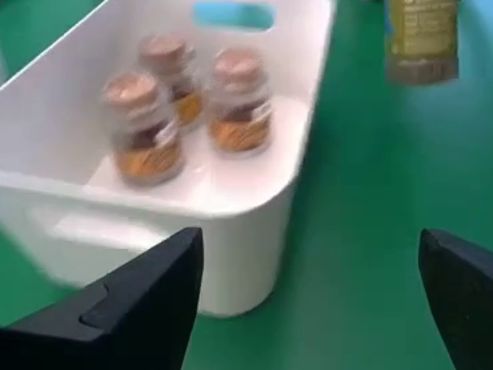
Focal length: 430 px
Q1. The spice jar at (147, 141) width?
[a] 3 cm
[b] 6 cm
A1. [a]

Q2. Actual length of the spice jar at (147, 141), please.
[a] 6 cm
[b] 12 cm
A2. [a]

